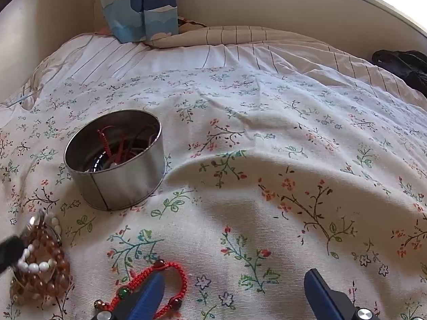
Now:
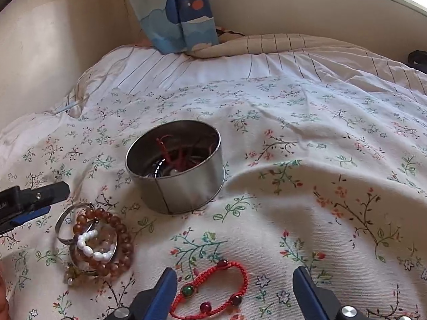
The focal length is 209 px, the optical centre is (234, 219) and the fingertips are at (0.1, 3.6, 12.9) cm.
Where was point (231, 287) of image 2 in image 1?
[170, 289]
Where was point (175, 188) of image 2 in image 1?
[111, 182]
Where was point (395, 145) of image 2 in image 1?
[351, 137]
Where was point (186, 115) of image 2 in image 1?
[132, 105]
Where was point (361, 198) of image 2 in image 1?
[311, 191]
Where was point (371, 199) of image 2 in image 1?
[322, 191]
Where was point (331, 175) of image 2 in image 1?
[278, 166]
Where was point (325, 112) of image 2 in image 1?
[277, 102]
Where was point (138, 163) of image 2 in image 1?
[79, 156]
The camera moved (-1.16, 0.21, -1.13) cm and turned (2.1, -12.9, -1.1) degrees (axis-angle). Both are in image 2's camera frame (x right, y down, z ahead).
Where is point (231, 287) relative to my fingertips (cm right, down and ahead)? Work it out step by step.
Same point in image 1: (170, 289)
Lens distortion: too large to triangulate
Estimated depth ~ 13.8 cm
Right of the camera = (x - centre x) * depth / focal length = (231 - 234) * 13.8 / 209 = -0.2 cm
Down from the camera = (y - centre y) * depth / focal length = (287 - 219) * 13.8 / 209 = 4.5 cm
Offset = (right, down, depth) - fingertips = (-0.2, 4.5, 13.8) - (0.1, 3.6, 12.9) = (-0.3, 0.9, 0.9) cm
Between the fingers? maybe
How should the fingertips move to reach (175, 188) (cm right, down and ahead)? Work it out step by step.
Same point in image 1: (111, 182)
Lens distortion: too large to triangulate
Estimated depth ~ 17.6 cm
Right of the camera ~ -5.1 cm
Down from the camera ~ -2.8 cm
Offset = (right, down, depth) - fingertips = (-5.1, -2.8, 17.6) - (0.1, 3.6, 12.9) = (-5.2, -6.4, 4.7) cm
Between the fingers? no
